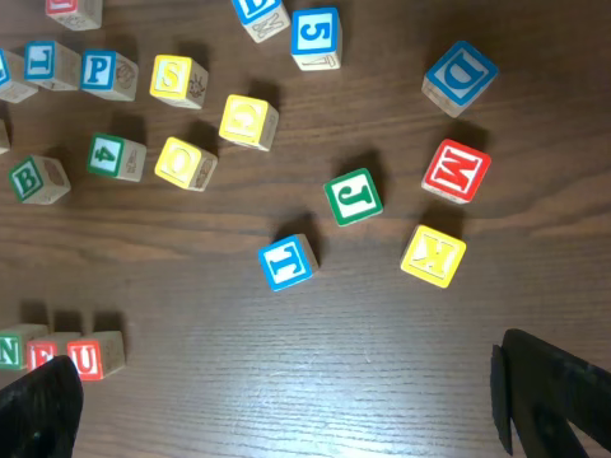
<question>Panning which way, right or left, would be a mistake if you want the yellow-faced block at [435, 249] centred in the shot?</question>
<answer>Left</answer>
<question>Would the yellow-faced block at [435, 249] get closer to the centre if the camera's view shifted left?</question>
<answer>No</answer>
